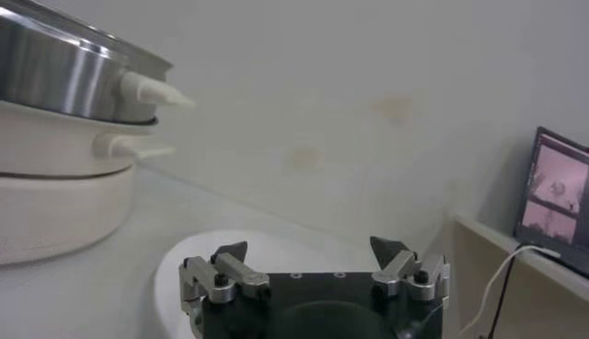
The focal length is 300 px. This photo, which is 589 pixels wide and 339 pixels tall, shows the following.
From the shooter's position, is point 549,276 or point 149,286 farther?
point 549,276

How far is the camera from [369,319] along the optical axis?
12.8cm

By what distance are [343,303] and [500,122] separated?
725mm

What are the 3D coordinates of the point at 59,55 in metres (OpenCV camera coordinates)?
(-0.182, -0.091, 0.229)

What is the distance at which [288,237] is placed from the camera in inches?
23.32

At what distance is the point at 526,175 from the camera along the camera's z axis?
2.163 ft

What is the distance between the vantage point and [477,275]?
0.685 meters

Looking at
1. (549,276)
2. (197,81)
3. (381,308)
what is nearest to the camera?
(381,308)

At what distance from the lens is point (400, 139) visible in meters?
0.674

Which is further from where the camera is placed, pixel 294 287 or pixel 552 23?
pixel 552 23

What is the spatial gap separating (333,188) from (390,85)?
0.254 metres

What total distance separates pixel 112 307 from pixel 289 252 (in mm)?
269

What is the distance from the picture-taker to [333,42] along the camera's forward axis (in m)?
0.622

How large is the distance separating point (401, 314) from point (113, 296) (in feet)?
0.890

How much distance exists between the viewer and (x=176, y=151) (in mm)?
643

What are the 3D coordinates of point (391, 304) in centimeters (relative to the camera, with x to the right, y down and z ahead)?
(4.5, 6.1, 14.3)

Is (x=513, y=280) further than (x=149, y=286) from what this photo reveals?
Yes

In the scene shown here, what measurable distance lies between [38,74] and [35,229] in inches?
5.35

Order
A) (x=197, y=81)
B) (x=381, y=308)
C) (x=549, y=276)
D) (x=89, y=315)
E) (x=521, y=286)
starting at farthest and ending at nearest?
(x=197, y=81), (x=521, y=286), (x=549, y=276), (x=89, y=315), (x=381, y=308)

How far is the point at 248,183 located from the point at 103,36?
44.2cm

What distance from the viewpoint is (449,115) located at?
26.43 inches

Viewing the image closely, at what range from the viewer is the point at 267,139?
652 mm

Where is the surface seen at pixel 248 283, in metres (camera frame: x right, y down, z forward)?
(-0.023, 0.052, 0.147)
